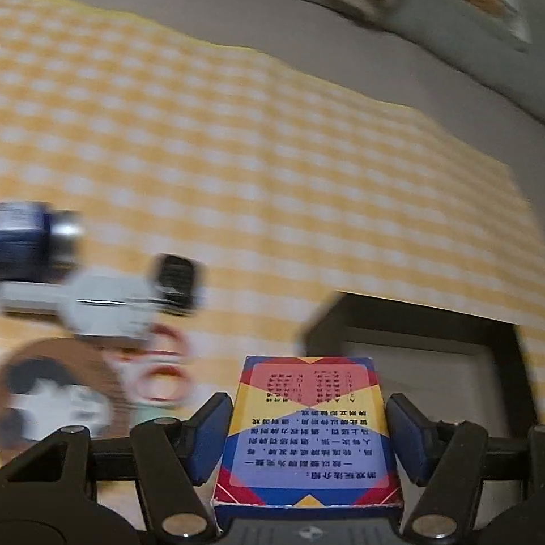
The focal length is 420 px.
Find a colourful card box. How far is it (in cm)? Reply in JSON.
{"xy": [310, 428], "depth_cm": 12.0}
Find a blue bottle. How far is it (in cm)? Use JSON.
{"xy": [4, 241], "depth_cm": 20.5}
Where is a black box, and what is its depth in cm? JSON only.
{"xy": [515, 343], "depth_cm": 36.3}
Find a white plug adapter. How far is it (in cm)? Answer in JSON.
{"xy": [96, 304], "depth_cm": 24.8}
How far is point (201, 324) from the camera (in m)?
0.30
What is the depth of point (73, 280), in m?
0.25
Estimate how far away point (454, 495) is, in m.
0.07
